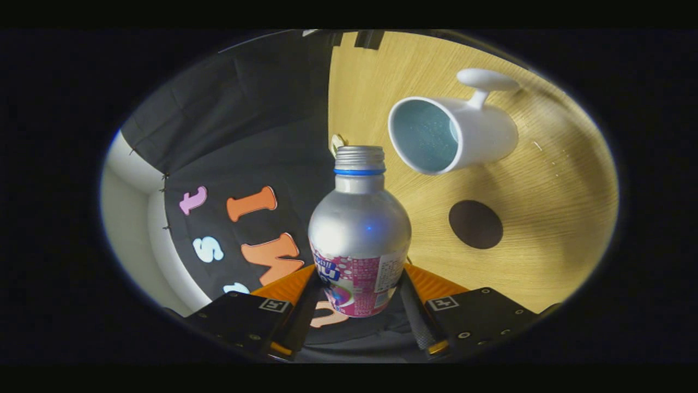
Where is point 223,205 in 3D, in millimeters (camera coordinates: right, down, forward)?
(-598, 10, 668)

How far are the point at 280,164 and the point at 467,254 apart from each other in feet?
2.590

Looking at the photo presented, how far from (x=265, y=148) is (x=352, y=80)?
0.620m

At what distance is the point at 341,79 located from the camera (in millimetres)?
303

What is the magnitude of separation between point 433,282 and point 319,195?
70.2cm

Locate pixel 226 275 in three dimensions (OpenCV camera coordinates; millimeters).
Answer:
(-586, 379, 606)

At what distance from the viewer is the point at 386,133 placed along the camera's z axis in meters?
0.281

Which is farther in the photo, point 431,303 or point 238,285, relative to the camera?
point 238,285

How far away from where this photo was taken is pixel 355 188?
0.309 feet

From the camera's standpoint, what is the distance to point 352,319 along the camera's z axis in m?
0.660

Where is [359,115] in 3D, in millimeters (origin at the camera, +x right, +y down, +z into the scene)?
(14, -210, 333)

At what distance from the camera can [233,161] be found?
694mm

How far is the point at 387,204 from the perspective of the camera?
0.097 m

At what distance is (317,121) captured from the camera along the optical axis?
78.3 cm

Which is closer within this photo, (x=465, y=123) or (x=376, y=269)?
(x=465, y=123)

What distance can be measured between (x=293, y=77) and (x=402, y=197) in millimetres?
677

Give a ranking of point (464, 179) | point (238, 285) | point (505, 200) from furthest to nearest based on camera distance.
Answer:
point (238, 285) > point (464, 179) > point (505, 200)

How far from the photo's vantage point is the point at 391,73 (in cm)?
17.8

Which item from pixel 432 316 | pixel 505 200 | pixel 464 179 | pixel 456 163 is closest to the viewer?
pixel 432 316

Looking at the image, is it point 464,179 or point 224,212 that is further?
point 224,212

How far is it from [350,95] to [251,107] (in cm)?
54.5

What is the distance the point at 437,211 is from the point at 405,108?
0.621 feet

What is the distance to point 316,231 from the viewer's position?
0.323 ft
